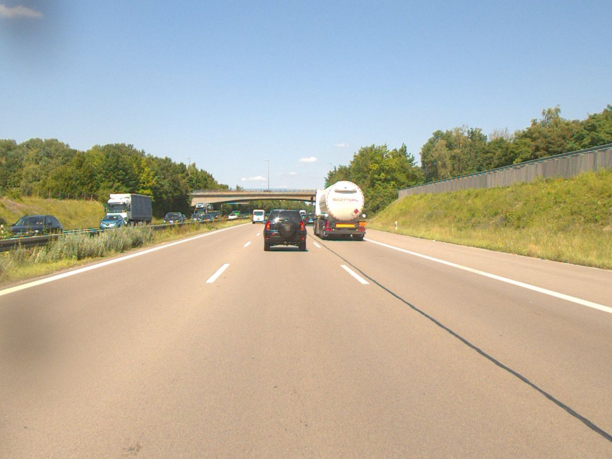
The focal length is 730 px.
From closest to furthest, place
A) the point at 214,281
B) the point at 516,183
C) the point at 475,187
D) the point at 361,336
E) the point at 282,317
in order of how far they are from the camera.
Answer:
1. the point at 361,336
2. the point at 282,317
3. the point at 214,281
4. the point at 516,183
5. the point at 475,187

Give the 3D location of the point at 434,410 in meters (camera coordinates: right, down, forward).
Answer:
(1.01, 1.35, 5.80)

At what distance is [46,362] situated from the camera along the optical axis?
737cm

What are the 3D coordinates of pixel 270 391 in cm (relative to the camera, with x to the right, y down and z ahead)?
(-31, 133, 631)

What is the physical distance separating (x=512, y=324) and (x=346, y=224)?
31664 mm

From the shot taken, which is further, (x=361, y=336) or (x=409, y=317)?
(x=409, y=317)

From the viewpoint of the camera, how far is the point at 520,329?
10048 millimetres

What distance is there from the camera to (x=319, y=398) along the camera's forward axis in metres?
6.17

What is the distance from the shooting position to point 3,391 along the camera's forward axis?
6201 mm

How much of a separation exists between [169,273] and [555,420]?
13.9 metres

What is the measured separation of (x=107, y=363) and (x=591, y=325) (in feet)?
22.3

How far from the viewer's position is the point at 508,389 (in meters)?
6.58

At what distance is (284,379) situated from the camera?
674 cm

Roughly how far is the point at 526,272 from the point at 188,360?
47.2ft

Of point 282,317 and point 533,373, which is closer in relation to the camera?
point 533,373

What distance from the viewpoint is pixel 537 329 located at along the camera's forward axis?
1006cm

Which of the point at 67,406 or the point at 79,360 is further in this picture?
the point at 79,360

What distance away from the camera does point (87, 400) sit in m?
5.92

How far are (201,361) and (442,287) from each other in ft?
29.8

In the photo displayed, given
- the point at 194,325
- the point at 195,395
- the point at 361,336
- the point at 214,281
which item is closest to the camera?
the point at 195,395

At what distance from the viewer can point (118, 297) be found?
13.2 metres

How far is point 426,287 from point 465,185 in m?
61.9

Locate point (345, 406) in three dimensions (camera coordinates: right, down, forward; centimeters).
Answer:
(31, 136, 590)
